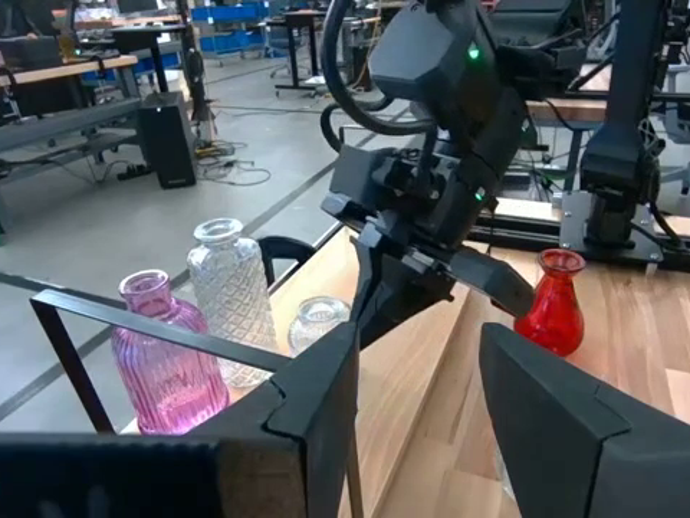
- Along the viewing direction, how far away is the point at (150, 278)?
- 0.31 m
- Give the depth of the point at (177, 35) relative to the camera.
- 3.99 m
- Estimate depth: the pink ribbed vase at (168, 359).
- 0.31 m
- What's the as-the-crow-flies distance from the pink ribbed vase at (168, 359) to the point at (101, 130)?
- 4.06 m
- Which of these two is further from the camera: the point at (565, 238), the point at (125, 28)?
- The point at (125, 28)
